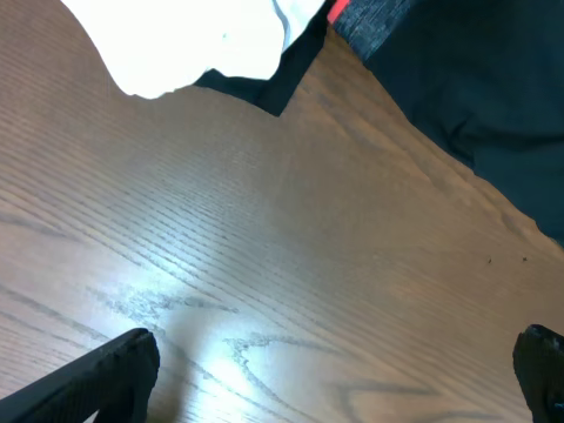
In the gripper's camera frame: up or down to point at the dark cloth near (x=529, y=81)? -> Up.
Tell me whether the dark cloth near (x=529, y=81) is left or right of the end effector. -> Right.
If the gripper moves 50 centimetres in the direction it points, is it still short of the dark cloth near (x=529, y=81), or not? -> No.
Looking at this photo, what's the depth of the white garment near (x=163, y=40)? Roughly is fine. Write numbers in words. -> Twenty-five centimetres.
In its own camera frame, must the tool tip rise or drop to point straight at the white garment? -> Up.
